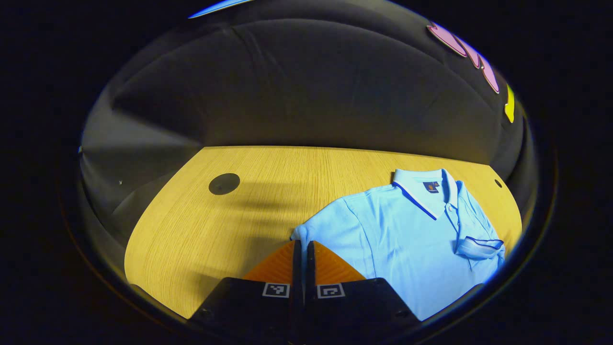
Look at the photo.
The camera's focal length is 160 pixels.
I want the depth gap: how far behind the spot at pixel (293, 281) is the tabletop at (201, 229) (mm)?
Answer: 81 millimetres
I want the depth gap: how far behind the spot at pixel (240, 200) is the spot at pixel (264, 149) (mm)?
Answer: 96 millimetres
I want the depth gap: how far behind the shirt at (407, 229) is the spot at pixel (208, 98) (mm)?
Answer: 40 millimetres
I want the depth gap: how far behind the spot at pixel (242, 216) is the spot at pixel (393, 182) (mm)?
Answer: 50 millimetres
What's the depth of the spot at pixel (189, 166) in this frame (mm)?
Answer: 249 millimetres
How far is it from the spot at pixel (393, 182) over to the tabletop at (201, 229) (mm)?
Answer: 299 millimetres
Judging from the image, how far is the shirt at (407, 229) from the spot at pixel (264, 149) (mm)?
Answer: 294 millimetres
